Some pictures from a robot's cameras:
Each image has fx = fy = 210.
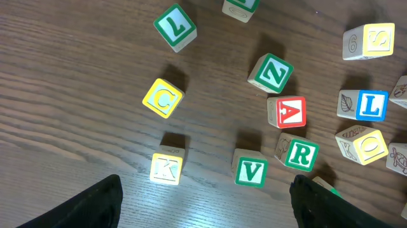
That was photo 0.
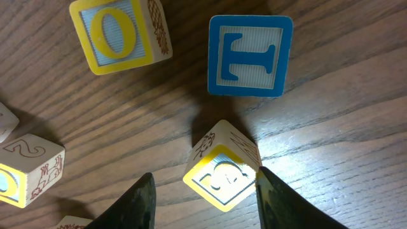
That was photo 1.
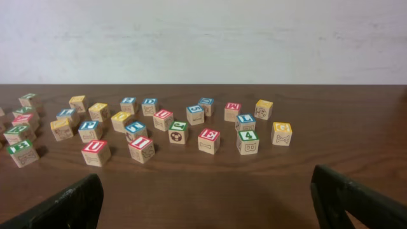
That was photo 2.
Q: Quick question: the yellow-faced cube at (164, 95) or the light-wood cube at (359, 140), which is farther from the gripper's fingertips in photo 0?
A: the light-wood cube
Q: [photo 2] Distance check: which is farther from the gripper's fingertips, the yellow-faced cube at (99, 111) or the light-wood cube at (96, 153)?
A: the yellow-faced cube
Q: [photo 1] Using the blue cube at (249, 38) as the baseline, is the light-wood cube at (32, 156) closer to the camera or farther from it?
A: farther
